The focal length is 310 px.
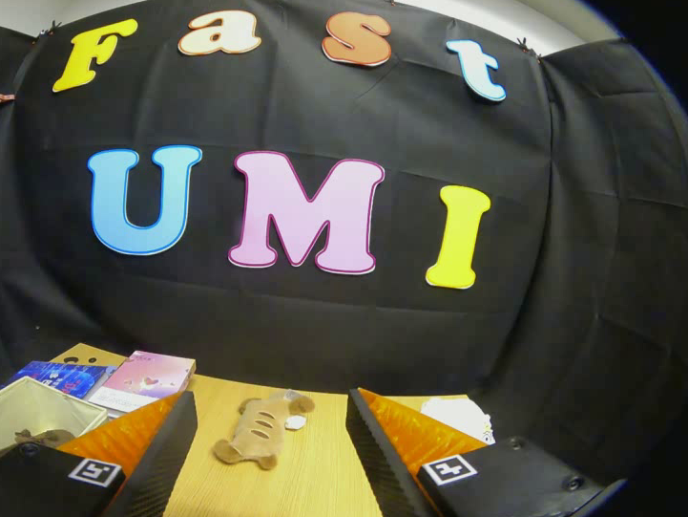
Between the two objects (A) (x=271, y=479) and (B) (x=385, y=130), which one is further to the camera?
(B) (x=385, y=130)

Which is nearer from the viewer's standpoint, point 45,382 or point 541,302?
point 45,382

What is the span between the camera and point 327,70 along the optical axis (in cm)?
68.6

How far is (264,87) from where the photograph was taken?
67.3cm

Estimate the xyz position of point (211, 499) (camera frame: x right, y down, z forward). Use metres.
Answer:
(-0.183, 0.448, 0.324)

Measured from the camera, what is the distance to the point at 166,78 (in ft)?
2.05

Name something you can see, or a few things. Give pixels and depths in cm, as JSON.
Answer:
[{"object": "blue book", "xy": [64, 378], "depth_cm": 44.5}, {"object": "pink book", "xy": [147, 378], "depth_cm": 50.1}, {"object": "tan plush toy", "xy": [259, 431], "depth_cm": 46.2}]

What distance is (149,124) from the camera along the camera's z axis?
645 millimetres

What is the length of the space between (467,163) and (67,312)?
1.35 m

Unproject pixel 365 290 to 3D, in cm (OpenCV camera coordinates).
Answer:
(5.8, 9.1, 79.9)

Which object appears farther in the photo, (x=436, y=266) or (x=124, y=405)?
(x=436, y=266)

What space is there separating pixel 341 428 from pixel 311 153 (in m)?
0.72

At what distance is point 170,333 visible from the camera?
0.76 m

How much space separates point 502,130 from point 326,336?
2.789 feet

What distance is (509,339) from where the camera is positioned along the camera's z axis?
3.081 feet

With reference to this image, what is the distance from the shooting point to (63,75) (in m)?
0.54

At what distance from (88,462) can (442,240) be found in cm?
84.2

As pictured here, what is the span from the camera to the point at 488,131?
767 millimetres
